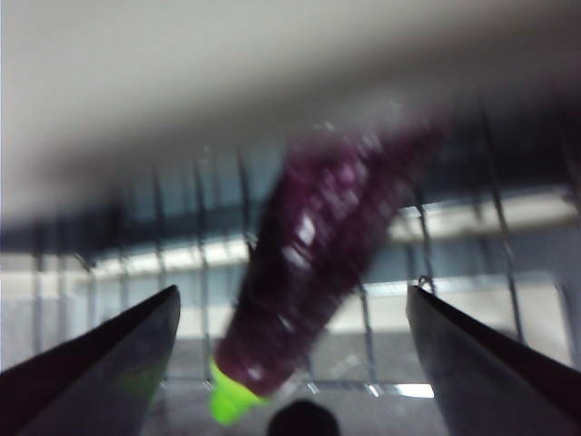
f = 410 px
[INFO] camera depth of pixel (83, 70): 7.8 centimetres.
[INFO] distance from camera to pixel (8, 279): 21.9 centimetres.
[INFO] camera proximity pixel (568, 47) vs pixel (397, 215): Pixel (568, 47).
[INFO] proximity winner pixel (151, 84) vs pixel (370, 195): Pixel (151, 84).
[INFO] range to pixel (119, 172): 12.5 centimetres.
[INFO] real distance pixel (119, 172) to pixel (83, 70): 5.1 centimetres.
